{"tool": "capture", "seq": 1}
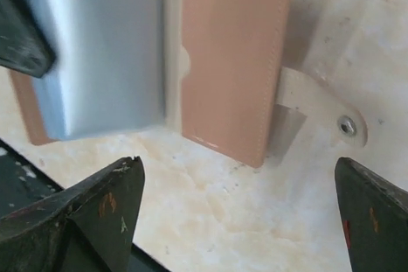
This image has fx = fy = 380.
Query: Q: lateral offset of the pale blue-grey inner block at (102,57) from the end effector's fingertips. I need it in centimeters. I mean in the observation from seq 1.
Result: Around 6.9 cm left.
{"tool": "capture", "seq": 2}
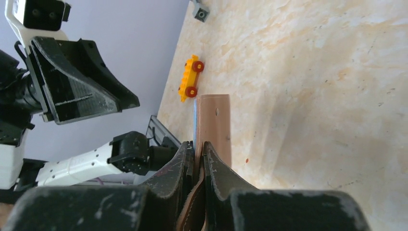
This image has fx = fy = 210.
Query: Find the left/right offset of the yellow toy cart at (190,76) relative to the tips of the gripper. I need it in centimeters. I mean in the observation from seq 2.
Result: That's 2.8 cm left.
